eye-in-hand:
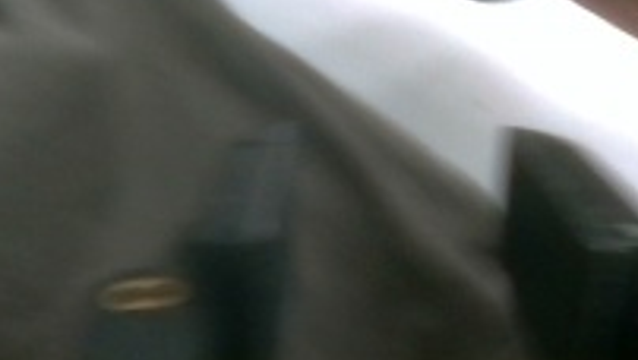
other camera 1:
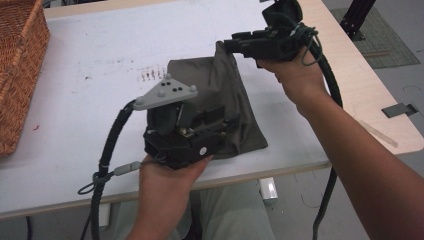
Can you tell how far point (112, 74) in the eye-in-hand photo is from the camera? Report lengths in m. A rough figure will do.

Roughly 0.16m from the viewpoint.

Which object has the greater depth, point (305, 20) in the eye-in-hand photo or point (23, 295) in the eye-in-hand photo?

Probably point (305, 20) in the eye-in-hand photo.

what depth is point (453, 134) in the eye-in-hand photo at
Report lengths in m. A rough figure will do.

0.21m or so.

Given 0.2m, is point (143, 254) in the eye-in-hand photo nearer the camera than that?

yes

